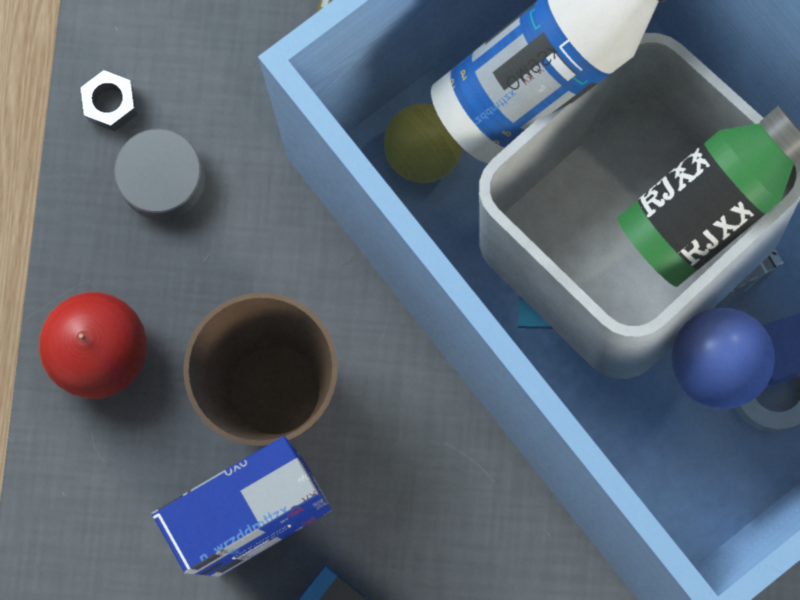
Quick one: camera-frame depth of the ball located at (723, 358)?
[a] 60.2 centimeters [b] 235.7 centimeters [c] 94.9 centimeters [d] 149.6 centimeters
[c] 94.9 centimeters

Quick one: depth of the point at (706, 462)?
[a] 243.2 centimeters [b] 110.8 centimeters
[b] 110.8 centimeters

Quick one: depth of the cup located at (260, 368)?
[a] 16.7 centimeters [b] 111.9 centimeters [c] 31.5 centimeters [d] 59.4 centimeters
[b] 111.9 centimeters

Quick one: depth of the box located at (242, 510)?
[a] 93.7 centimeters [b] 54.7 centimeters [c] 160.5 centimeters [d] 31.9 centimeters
[a] 93.7 centimeters

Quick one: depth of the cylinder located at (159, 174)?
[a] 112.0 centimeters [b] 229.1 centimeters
[a] 112.0 centimeters

